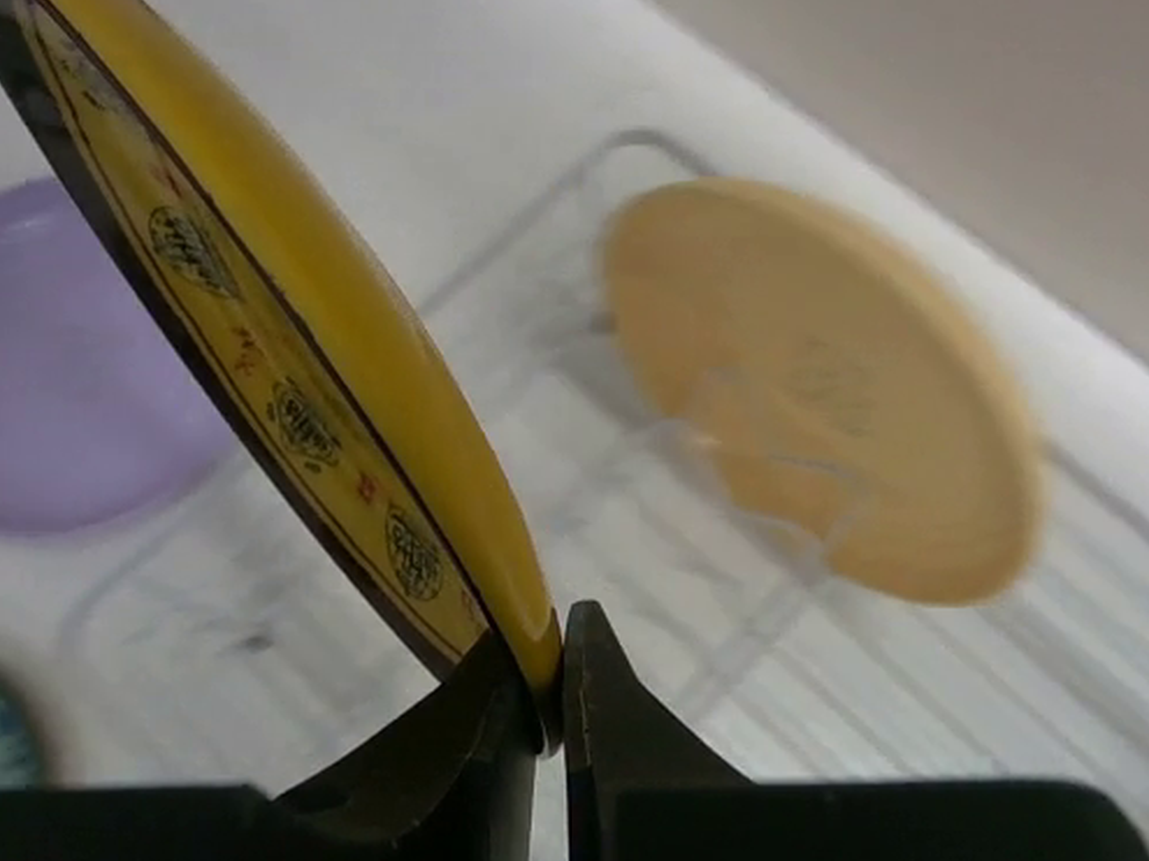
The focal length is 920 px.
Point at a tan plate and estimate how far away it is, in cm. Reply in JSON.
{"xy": [755, 288], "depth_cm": 32.0}
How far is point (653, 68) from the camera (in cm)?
52.2
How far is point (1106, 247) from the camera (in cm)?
44.2
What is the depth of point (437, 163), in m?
0.503
